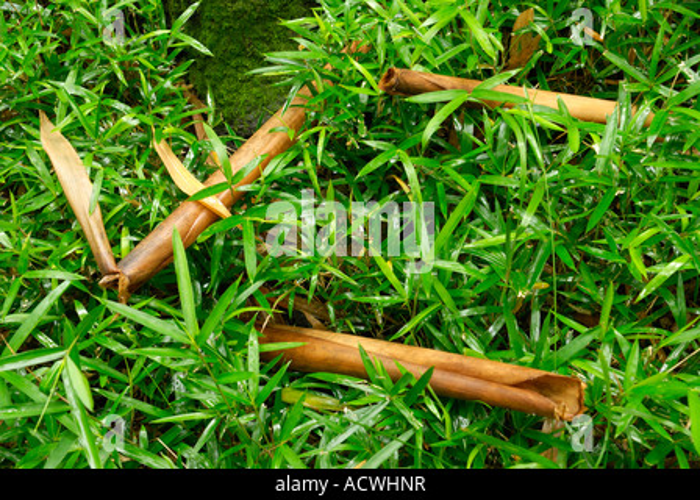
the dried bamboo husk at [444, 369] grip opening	3.8cm
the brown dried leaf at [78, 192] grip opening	2.7cm
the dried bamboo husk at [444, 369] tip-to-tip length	30.3cm
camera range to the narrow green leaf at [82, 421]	70.2cm
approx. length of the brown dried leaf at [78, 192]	18.4cm
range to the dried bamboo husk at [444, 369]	77.0cm
